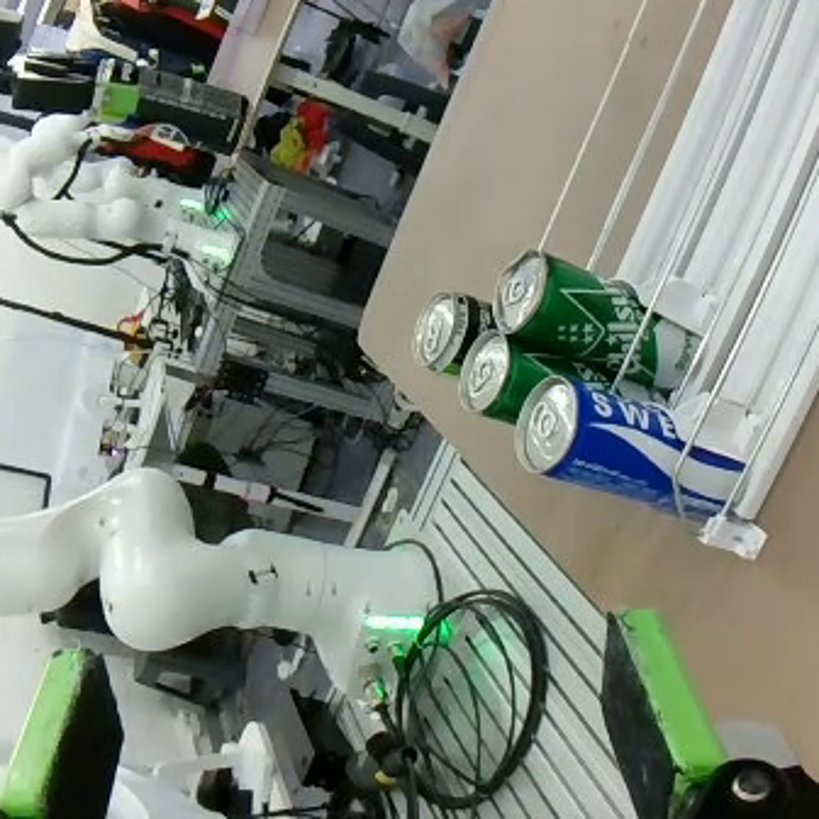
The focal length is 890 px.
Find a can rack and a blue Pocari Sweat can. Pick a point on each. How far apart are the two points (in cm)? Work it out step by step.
Can rack: at (788, 164), depth: about 51.3 cm
Blue Pocari Sweat can: at (586, 437), depth: about 43.4 cm
Offset across the image: about 23.2 cm
Depth offset = 51.3 - 43.4 = 7.9 cm
Distance = sqrt(offset across the image^2 + depth offset^2) = sqrt(23.2^2 + 7.9^2) = 24.5 cm
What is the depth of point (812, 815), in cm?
10.4
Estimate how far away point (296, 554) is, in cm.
98.5
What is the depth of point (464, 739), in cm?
92.5
